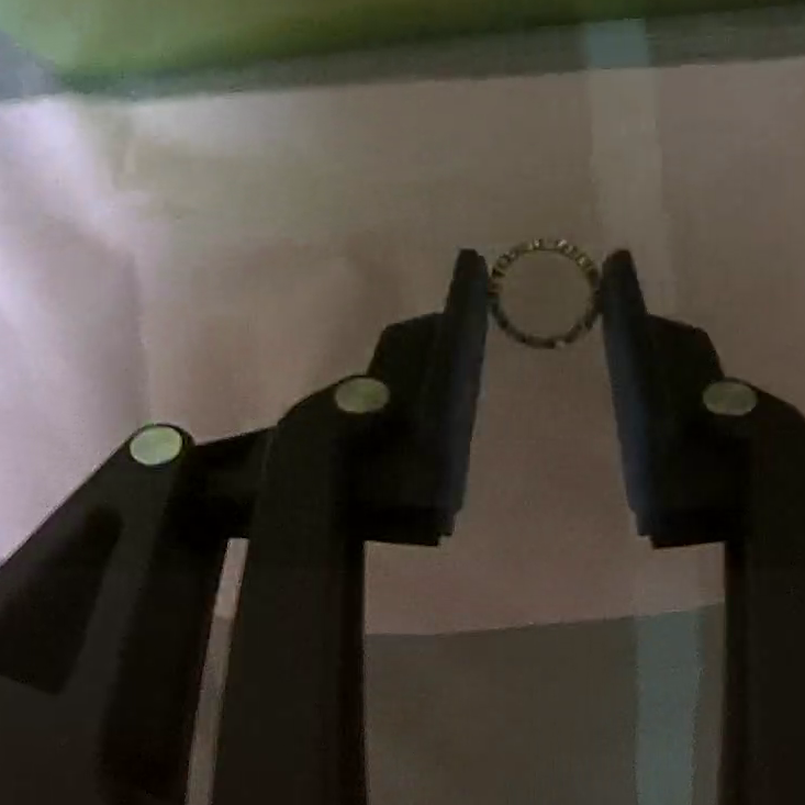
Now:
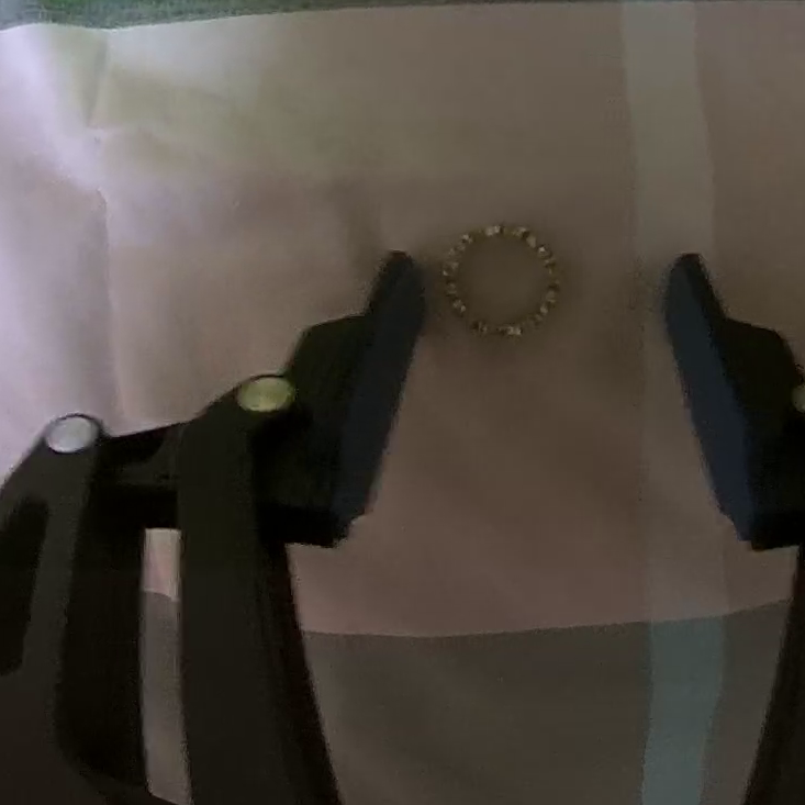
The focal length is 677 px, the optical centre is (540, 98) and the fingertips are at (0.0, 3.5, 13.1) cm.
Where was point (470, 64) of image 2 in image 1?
[455, 134]
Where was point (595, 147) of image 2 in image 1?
[566, 207]
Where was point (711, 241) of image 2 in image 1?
[670, 279]
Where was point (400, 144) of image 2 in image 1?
[394, 207]
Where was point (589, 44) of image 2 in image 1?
[559, 114]
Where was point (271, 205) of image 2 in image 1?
[284, 262]
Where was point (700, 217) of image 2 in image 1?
[660, 260]
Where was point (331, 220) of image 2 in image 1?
[336, 273]
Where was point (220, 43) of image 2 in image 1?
[234, 119]
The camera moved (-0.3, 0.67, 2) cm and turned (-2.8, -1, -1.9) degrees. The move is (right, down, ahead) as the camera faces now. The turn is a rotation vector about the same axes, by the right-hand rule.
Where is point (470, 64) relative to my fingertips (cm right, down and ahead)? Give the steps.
In image 1: (455, 134)
Lens distortion: small
Corrected for the turn = (455, 134) rotated by (2.8, 1, 1.9) degrees = (466, 98)
Parallax in y = 98 - 64 = 34 px
Pixels from centre = 98 - 98 = 0 px
Depth = (focal length * move down - pixels from centre * move ahead) / parallax = (677 * 0.67 - 0 * 2) / 34 = (453.59 - 0) / 34 = 453.59 / 34 = 13.3 cm
Right of the camera = (x - centre x) * depth / focal length = (470 - 540) * 13.3 / 677 = -1.4 cm
Down from the camera = (y - centre y) * depth / focal length = (64 - 98) * 13.3 / 677 = -0.7 cm
Offset = (right, down, depth) - fingertips = (-1.4, -0.7, 13.3) - (0.0, 3.5, 13.1) = (-1.4, -4.2, 0.2) cm
Between the fingers? no
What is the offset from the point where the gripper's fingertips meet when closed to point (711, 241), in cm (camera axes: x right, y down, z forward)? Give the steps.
In image 1: (670, 279)
Lens distortion: small
Corrected for the turn = (670, 279) rotated by (2.8, 1, 1.9) degrees = (675, 249)
Parallax in x = 675 - 711 = -36 px
Pixels from centre = 675 - 540 = 135 px
Depth = (focal length * move right - pixels from centre * move ahead) / parallax = (677 * (-0.3) - 135 * 2) / (-36) = (-203.1 - 270) / (-36) = -473.1 / (-36) = 13.1 cm
Right of the camera ~ 3.4 cm
Down from the camera ~ 2.9 cm
Offset = (right, down, depth) - fingertips = (3.4, 2.9, 13.1) - (0.0, 3.5, 13.1) = (3.4, -0.6, 0.0) cm
Between the fingers? maybe
